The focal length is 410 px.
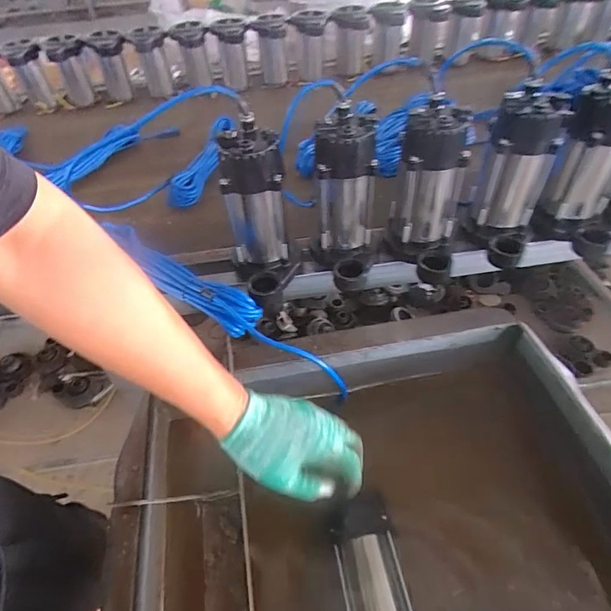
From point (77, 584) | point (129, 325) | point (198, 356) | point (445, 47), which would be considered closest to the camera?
point (129, 325)

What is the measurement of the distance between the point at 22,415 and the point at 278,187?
4.438 ft

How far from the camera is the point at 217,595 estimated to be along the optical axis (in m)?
0.403

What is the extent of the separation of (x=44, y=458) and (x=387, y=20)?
5.233 ft

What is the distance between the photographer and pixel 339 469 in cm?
40.5

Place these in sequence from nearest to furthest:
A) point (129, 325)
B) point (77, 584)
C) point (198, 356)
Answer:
point (129, 325)
point (198, 356)
point (77, 584)

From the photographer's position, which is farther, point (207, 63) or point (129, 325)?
point (207, 63)

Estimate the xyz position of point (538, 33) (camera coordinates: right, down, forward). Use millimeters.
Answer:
(803, -938, 1430)

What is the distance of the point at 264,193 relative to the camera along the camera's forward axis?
58.2cm

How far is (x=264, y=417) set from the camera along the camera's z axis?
1.314ft

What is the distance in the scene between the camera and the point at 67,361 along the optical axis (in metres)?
1.531

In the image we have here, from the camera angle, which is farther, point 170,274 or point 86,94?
point 86,94

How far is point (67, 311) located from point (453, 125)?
20.65 inches

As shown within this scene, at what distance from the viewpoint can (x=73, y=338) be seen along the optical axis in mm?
331

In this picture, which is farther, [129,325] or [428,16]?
[428,16]

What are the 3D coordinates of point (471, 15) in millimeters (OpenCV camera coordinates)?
(496, -869, 1237)

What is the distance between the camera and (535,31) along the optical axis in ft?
4.667

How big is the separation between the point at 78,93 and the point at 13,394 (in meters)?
1.054

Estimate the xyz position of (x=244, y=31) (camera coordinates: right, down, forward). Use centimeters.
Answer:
(-18.0, -80.4, 120.2)

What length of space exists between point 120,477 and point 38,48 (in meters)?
1.475

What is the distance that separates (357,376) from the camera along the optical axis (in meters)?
0.657

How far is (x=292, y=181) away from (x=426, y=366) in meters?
0.545

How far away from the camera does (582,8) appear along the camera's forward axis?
126.5 centimetres
